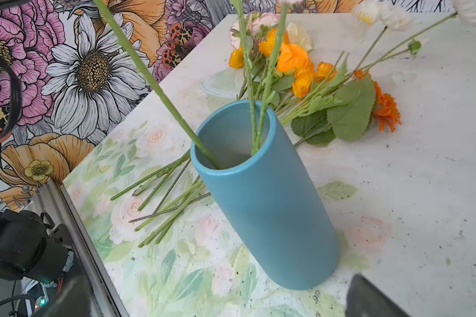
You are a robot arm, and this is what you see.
Input: Determine the physical width of the blue vase.
A. 0.124m
B. 0.074m
Output: B. 0.074m
Input: camera to the blue vase distance pls
A. 0.314m
B. 0.183m
C. 0.106m
Output: B. 0.183m
